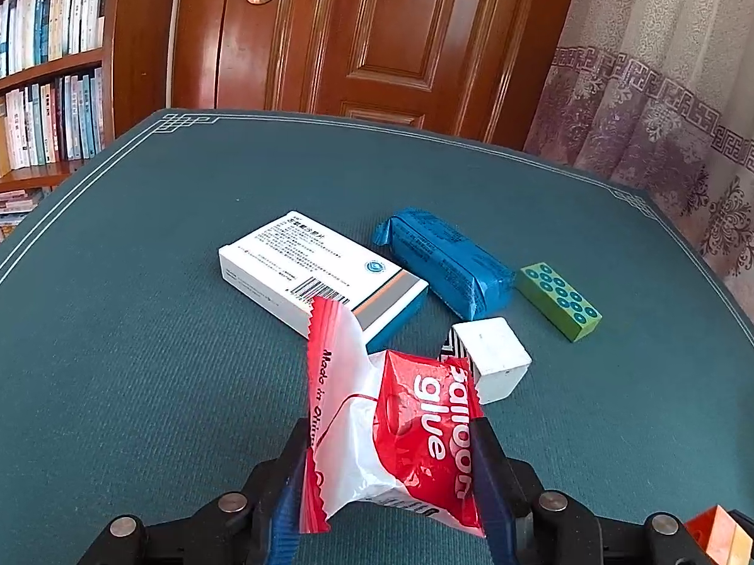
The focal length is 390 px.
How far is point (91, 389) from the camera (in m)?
0.141
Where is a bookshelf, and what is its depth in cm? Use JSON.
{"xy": [132, 52], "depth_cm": 46.5}
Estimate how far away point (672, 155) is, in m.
0.472
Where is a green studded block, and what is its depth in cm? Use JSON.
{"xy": [538, 283], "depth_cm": 24.4}
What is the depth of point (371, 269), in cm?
20.8
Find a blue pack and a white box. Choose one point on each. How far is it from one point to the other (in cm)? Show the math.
Blue pack: at (461, 274), depth ≈ 21.8 cm
White box: at (489, 342), depth ≈ 17.4 cm
Difference in the image plane ≈ 3.7 cm
Depth difference = 21.8 − 17.4 = 4.4 cm
Straight-line distance = √(difference in the image plane² + depth difference²) = √(3.7² + 4.4²) = 5.7 cm
